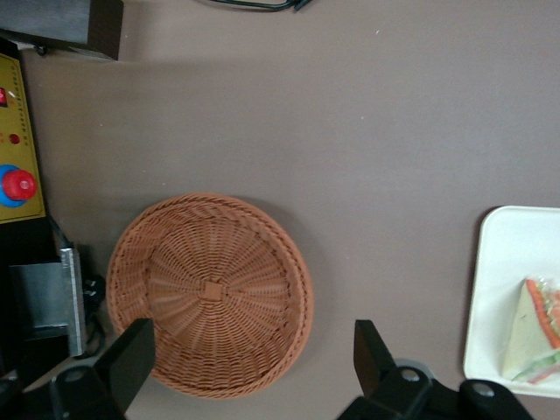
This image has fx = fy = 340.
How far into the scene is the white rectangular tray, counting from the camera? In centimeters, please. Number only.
46.1
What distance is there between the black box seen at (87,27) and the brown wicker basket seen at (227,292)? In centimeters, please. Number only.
39.1
